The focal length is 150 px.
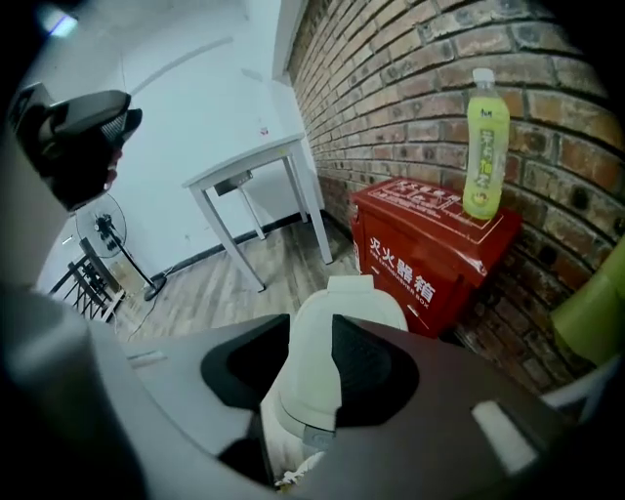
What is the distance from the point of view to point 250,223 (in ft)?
4.933

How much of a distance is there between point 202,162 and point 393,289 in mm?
1667

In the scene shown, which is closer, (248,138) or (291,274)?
(291,274)

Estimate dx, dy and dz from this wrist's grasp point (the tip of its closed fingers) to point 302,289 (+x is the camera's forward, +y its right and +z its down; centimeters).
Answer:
(73.9, -6.4, 21.4)

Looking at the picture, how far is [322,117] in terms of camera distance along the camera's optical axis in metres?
0.716

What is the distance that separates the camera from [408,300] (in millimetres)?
298

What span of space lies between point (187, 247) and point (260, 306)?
133.9 cm

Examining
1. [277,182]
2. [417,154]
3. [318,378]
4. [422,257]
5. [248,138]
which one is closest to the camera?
[318,378]

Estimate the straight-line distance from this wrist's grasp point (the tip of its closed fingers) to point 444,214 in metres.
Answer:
0.269

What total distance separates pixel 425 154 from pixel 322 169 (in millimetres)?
912

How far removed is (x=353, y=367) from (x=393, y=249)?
279mm

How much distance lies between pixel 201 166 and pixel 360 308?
162.5 cm

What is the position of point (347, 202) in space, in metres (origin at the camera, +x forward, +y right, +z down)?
(0.918, 0.212, -0.270)

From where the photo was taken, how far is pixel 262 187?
4.500 feet

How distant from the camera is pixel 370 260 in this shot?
1.441 feet

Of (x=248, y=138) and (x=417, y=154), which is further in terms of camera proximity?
(x=248, y=138)

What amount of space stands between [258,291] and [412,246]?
3.019 feet

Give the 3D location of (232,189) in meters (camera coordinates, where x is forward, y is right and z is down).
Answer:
(0.679, -0.419, -0.281)

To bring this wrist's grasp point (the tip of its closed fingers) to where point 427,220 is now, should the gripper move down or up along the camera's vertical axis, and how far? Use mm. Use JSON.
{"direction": "up", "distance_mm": 93}

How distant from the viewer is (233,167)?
0.543 meters

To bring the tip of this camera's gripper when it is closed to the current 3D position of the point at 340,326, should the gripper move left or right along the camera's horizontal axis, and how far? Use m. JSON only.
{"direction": "right", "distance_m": 0.025}

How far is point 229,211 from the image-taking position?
1.376 m

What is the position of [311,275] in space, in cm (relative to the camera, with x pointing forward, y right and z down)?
(91.8, -2.0, 20.0)

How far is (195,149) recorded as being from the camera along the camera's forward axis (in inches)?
38.59

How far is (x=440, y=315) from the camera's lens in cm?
20.5

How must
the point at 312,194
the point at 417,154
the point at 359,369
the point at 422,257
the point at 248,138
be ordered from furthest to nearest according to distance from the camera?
the point at 248,138 → the point at 312,194 → the point at 417,154 → the point at 422,257 → the point at 359,369
